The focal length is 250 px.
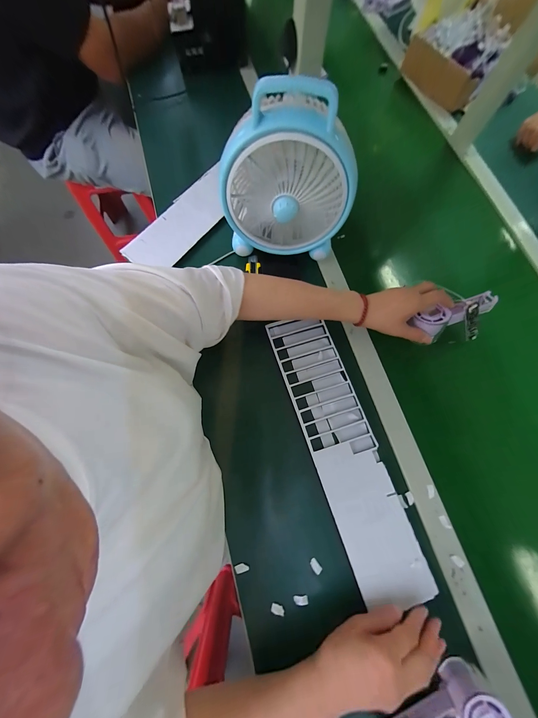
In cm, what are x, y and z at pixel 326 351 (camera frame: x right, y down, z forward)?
(10.5, -1.3, 45.5)

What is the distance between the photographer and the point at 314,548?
38.0 cm

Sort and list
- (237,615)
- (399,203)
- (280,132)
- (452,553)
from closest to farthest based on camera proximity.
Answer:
1. (280,132)
2. (452,553)
3. (237,615)
4. (399,203)

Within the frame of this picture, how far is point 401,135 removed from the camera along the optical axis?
79.0cm

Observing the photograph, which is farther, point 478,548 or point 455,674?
point 478,548

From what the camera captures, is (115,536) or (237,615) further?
(237,615)

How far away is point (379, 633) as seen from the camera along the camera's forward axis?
1.007ft

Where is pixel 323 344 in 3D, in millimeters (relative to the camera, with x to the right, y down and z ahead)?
(102, -28, 460)

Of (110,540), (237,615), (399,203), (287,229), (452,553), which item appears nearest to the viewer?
(110,540)

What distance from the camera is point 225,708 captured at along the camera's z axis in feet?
0.974

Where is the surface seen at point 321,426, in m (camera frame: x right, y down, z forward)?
(0.089, 0.114, 0.419)

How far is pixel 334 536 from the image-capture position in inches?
15.06

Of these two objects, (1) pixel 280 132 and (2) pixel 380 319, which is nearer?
(1) pixel 280 132

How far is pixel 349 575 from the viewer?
1.176 ft

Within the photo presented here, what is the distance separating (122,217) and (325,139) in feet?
4.789

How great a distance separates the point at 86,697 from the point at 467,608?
1.538 feet

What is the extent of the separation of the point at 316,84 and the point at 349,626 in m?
0.658

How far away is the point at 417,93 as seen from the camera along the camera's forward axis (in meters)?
0.698

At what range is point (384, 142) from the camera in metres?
0.843

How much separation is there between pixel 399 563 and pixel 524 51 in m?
0.903

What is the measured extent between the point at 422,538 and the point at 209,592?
33.36 inches

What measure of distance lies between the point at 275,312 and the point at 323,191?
0.631 feet

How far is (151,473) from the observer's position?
24.9cm
